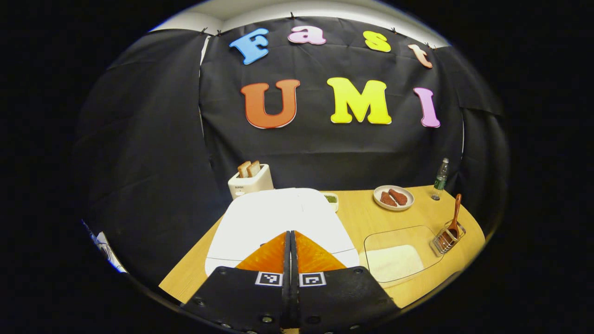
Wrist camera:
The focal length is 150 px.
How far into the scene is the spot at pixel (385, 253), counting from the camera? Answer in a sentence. Looking through the camera, the spot at pixel (385, 253) is about 0.285 metres away.
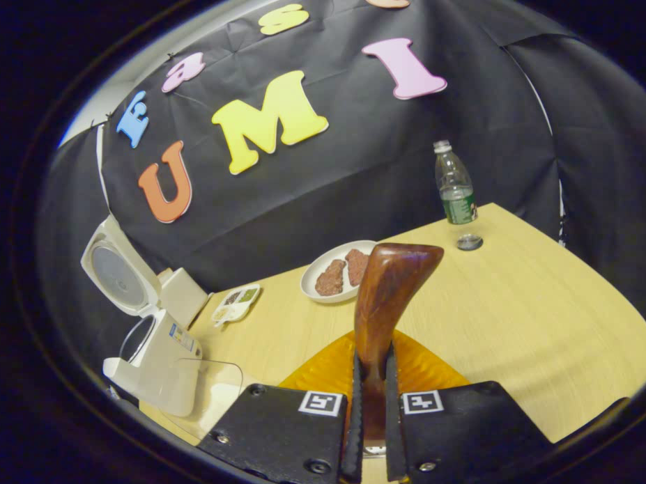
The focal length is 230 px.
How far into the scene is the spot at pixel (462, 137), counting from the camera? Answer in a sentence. Looking through the camera, the spot at pixel (462, 137) is about 0.486 metres away.
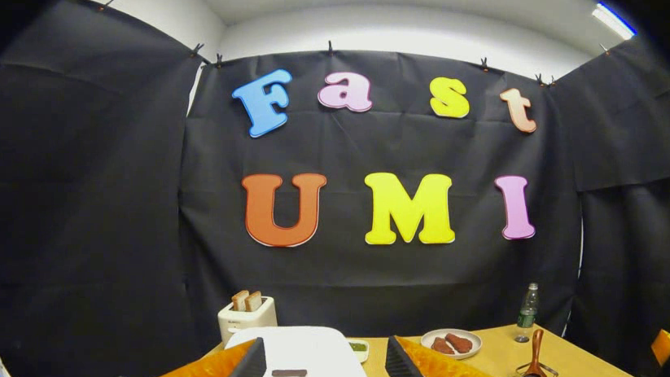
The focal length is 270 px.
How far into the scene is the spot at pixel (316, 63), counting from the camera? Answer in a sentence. Looking through the camera, the spot at pixel (316, 63) is about 1.046 metres away.
